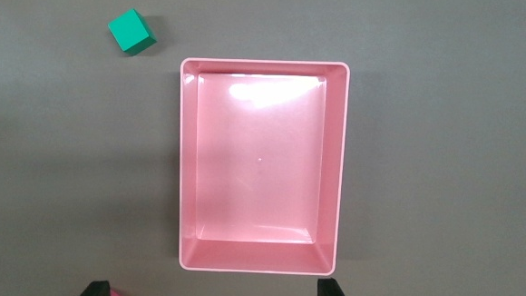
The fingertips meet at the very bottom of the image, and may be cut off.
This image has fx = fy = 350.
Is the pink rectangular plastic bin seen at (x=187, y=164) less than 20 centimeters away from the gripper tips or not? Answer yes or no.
No
